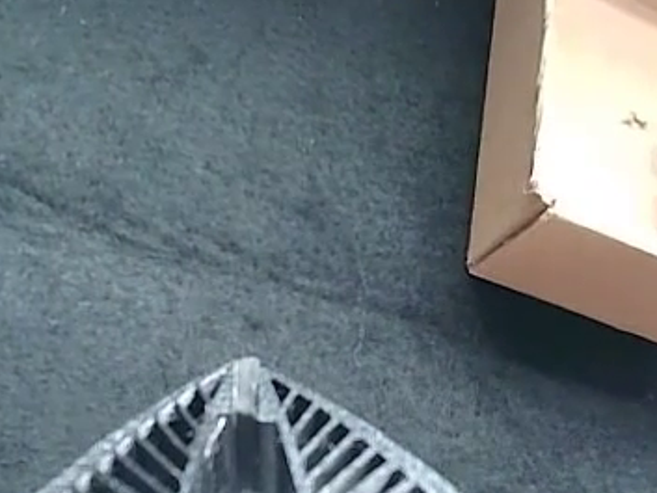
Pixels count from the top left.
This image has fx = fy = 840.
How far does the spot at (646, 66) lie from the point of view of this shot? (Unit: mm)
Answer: roughly 285 millimeters
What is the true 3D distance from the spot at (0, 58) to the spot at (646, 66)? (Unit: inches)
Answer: roughly 8.0 inches
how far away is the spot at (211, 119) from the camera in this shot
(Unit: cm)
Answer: roughly 19.9 centimeters
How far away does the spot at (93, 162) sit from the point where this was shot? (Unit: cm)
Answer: roughly 18.1 centimeters
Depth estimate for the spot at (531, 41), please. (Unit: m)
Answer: roughly 0.217 meters
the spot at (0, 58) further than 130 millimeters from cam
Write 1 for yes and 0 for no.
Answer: 1
